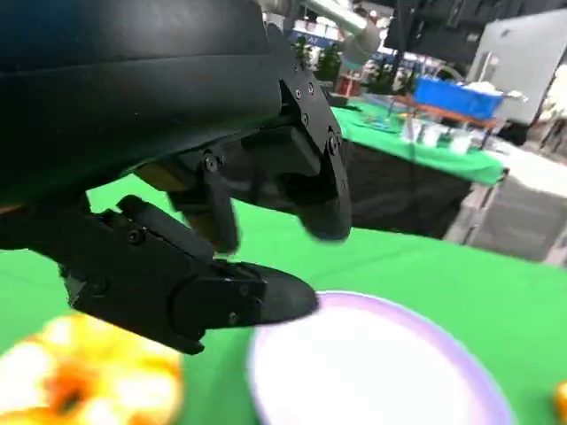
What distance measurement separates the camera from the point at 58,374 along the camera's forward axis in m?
0.202

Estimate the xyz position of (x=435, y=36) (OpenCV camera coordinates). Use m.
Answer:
(0.927, -1.123, 2.178)

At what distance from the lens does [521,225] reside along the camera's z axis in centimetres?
111.4

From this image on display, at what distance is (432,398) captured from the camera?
0.902 feet

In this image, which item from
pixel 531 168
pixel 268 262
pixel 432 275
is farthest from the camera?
pixel 531 168

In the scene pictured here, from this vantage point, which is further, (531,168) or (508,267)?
(531,168)

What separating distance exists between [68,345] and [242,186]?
2.677ft

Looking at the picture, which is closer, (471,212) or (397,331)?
(397,331)

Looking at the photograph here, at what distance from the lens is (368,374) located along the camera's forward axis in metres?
0.286

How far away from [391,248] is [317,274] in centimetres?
16.2

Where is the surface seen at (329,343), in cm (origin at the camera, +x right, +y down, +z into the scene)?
(3.6, 11.6, 30.9)

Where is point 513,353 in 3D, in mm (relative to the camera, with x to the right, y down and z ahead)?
(232, 145, 356)

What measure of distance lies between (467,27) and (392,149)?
1726 millimetres

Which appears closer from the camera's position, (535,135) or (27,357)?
(27,357)

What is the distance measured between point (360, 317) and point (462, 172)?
2.562 ft

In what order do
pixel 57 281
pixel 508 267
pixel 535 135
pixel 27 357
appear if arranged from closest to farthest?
pixel 27 357 < pixel 57 281 < pixel 508 267 < pixel 535 135

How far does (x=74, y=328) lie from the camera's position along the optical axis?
21.7cm

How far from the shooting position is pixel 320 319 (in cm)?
33.4

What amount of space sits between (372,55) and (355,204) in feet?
2.896

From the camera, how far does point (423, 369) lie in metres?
0.301

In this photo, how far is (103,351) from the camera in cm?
21.3

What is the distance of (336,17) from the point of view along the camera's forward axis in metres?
1.391

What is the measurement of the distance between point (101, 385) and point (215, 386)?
0.080 metres
